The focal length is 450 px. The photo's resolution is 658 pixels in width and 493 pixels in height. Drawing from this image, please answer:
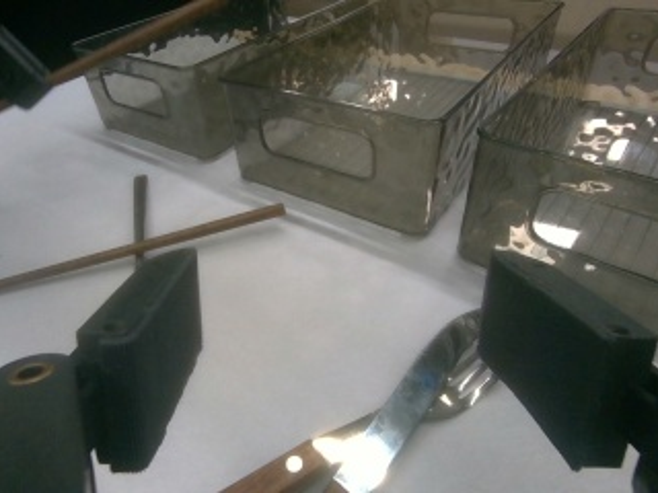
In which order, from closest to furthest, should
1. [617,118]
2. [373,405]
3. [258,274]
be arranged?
[373,405] → [258,274] → [617,118]

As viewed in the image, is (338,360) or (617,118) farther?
(617,118)

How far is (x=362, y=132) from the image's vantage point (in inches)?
9.78

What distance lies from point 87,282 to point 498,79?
27.8 cm

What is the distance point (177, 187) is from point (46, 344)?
149mm

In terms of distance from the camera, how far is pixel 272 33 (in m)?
0.36

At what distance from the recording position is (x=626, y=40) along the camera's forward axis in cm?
37.2

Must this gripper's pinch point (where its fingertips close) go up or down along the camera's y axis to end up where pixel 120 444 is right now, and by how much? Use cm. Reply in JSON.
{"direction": "down", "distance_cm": 2.4}

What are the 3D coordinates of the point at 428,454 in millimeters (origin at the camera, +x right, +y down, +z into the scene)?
(38, 81, 176)

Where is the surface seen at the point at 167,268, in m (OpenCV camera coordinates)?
(-0.031, 0.004, 0.084)

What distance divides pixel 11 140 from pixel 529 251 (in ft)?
1.48

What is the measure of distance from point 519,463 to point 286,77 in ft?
0.97

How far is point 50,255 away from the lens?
0.905 feet

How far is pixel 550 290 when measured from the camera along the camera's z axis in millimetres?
84

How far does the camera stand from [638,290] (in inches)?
7.95

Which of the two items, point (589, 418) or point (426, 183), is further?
point (426, 183)

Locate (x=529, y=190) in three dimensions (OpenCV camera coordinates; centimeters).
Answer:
(9.0, -2.6, 20.8)

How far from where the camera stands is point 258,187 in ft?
1.07

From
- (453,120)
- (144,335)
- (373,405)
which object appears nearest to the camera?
(144,335)

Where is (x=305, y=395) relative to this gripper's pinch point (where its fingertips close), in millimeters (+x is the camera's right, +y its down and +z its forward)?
(-12, 59, 84)

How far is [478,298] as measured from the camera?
0.781ft

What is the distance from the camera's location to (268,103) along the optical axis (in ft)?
0.90

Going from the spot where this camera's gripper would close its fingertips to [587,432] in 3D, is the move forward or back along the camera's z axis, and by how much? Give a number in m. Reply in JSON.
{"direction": "back", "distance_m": 0.039}

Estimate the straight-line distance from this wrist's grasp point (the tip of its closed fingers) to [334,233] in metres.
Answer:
0.17

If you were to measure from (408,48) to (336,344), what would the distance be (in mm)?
371

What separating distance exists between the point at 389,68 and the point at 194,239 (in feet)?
1.03

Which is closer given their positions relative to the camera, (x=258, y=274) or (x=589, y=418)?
(x=589, y=418)
